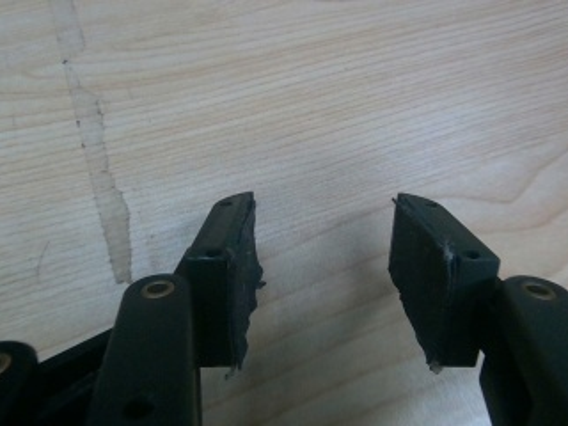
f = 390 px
- Need depth of the spot at (256, 279) from the camera. (in cm)
- ~11.0 cm.
- How far away does the spot at (167, 229) sit from the point where this was shot? (in cm)
- ~11.9 cm.
- Is the spot at (274, 91) nearer the camera than the spot at (144, 402) is? (yes/no)
- No.
- How far into the scene is the spot at (119, 134), counting from the camera? (in cm)
- ~13.4 cm.
- I'd like the distance from the camera to the spot at (347, 164). (in cm)
- ~12.9 cm.
- how far away is the spot at (442, 244) from the camera in this shot
(in cm)
- ~7.4 cm.
- Taking depth into account, what's the distance between the spot at (167, 229) and the spot at (347, 164)? (in cm)
- ~6.2 cm.
